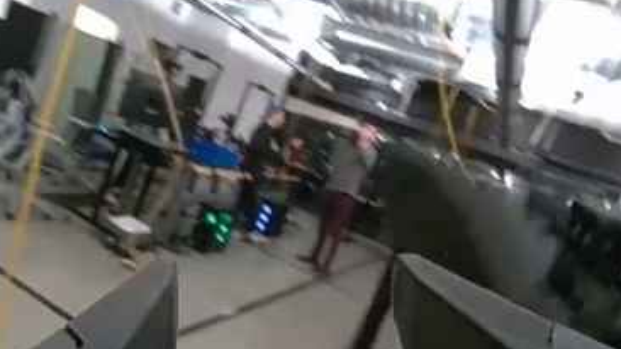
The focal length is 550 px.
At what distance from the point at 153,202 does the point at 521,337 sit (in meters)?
4.817

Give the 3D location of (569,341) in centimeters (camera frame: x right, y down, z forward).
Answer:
(3.2, 2.1, 7.4)

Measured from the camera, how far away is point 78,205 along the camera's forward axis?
484.7 centimetres

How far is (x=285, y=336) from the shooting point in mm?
3874

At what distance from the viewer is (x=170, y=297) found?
8.5 centimetres

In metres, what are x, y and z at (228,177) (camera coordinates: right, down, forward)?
(-0.810, 0.027, 5.282)

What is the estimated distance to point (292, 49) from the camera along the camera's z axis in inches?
217.18

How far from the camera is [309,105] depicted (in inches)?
220.55

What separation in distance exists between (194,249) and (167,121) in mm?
1223

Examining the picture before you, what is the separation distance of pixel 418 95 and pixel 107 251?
10.678 feet

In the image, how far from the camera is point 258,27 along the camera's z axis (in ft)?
17.983

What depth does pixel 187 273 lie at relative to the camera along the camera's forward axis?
430.8cm

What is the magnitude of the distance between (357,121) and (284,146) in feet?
2.527

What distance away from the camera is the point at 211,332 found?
3481mm

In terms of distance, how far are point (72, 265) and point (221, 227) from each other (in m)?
1.772

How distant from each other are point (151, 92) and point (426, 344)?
459.2 cm

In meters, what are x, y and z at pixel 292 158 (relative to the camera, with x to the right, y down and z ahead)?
(-0.201, -0.162, 5.651)

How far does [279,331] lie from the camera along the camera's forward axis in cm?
393.3
